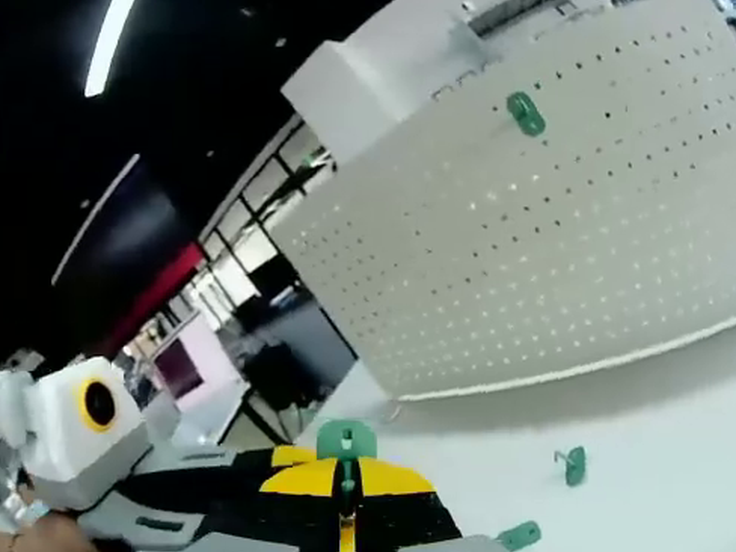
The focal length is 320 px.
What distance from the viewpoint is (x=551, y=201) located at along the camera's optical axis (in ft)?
0.927

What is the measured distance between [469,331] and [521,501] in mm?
229

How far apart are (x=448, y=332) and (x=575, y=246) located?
8.18 inches

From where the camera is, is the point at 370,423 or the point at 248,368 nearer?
the point at 370,423

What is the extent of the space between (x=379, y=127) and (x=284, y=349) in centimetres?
212.9

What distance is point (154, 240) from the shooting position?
620 millimetres

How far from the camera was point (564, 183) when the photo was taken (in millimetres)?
267

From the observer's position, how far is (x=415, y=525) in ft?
0.189

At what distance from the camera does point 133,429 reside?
12.2 cm

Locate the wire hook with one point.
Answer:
(346, 445)

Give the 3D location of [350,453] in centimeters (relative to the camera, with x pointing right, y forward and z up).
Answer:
(-0.6, 11.3, -7.0)

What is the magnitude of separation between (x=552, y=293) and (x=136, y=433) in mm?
401

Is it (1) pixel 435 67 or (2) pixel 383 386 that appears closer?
(2) pixel 383 386

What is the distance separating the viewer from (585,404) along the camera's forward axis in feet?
0.971

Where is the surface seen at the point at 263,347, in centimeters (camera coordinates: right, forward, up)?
(-95.5, 275.3, -64.5)

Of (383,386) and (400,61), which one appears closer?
(383,386)

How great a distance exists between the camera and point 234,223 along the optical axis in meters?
4.976

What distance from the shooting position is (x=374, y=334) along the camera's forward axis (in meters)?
0.495
